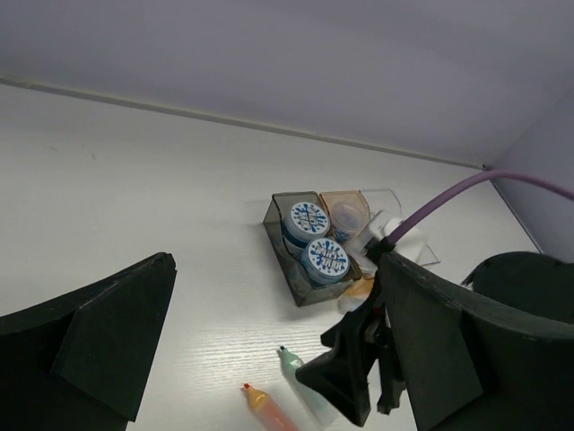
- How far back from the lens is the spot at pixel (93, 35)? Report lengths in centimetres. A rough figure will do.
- 56 centimeters
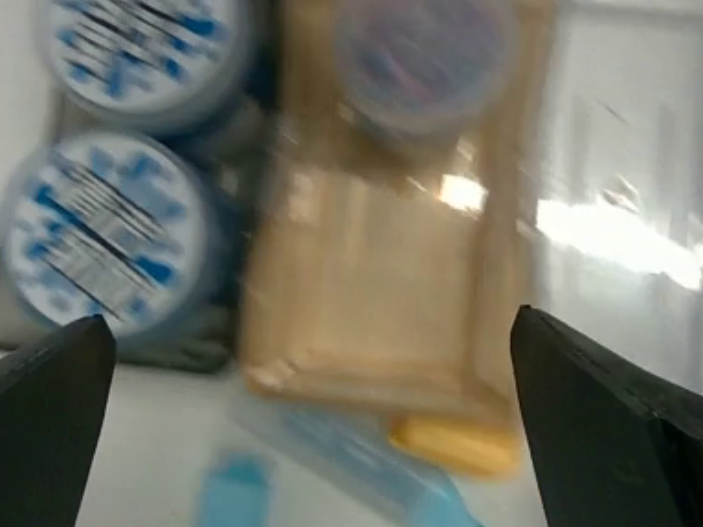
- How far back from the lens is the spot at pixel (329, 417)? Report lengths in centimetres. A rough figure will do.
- 26 centimeters
